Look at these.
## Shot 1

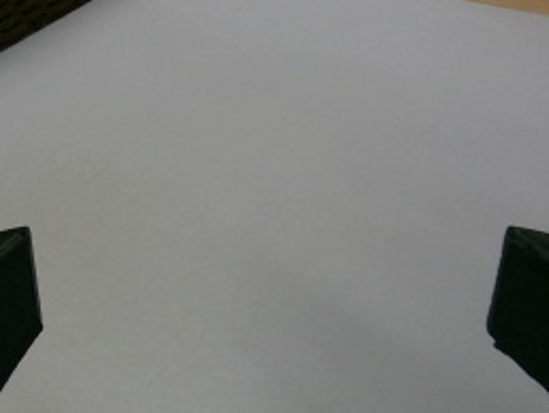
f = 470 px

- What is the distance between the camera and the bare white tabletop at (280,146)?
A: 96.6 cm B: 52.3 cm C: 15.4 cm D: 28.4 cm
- D: 28.4 cm
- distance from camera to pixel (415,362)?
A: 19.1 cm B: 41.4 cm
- A: 19.1 cm
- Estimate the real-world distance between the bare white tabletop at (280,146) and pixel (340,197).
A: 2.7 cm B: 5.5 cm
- B: 5.5 cm
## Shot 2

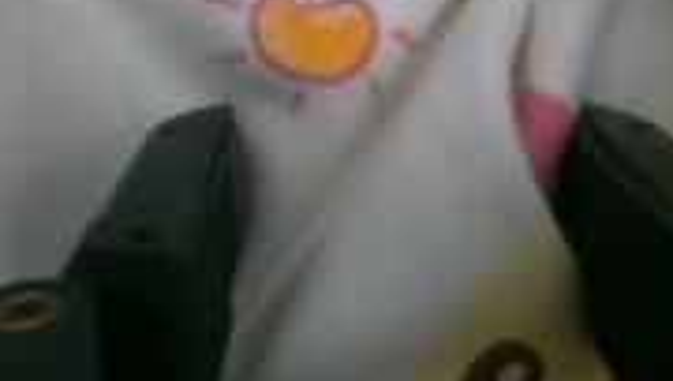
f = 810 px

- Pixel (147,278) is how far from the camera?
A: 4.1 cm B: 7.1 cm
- B: 7.1 cm
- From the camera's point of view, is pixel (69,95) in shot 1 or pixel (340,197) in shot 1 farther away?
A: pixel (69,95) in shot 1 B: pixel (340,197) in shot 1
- A: pixel (69,95) in shot 1
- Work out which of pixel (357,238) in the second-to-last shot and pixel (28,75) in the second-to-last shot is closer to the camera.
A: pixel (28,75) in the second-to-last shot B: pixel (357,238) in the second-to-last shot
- B: pixel (357,238) in the second-to-last shot
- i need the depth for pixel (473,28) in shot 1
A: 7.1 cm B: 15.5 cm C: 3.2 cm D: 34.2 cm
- D: 34.2 cm
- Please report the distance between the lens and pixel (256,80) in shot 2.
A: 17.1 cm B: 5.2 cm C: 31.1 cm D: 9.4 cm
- D: 9.4 cm
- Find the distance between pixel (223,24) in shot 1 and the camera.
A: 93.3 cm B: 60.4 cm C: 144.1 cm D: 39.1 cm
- D: 39.1 cm
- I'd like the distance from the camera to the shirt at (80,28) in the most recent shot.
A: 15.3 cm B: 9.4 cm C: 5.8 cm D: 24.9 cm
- B: 9.4 cm
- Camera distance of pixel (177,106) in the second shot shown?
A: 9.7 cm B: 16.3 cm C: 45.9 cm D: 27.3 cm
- A: 9.7 cm
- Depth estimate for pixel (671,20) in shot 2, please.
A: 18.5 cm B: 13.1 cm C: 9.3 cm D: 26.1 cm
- C: 9.3 cm
